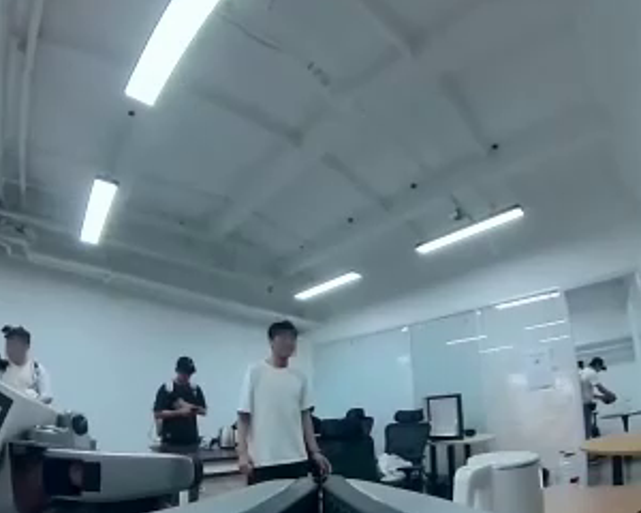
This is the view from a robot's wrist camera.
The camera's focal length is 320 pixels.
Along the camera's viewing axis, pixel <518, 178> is 363.8 cm out.
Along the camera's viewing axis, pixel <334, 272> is 587.1 cm out.
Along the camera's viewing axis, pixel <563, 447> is 267.4 cm out.
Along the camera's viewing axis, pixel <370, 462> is 205.2 cm out.
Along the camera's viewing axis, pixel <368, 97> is 296.5 cm out.
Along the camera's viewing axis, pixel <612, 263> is 306.0 cm out.
